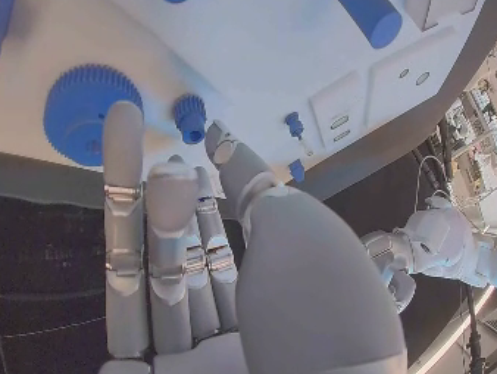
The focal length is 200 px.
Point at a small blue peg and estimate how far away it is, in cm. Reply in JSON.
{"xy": [190, 112], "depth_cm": 11.4}
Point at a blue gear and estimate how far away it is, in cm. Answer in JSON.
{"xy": [93, 112], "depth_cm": 7.7}
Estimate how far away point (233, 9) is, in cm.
7.6
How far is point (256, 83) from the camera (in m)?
0.128
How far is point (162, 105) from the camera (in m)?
0.118
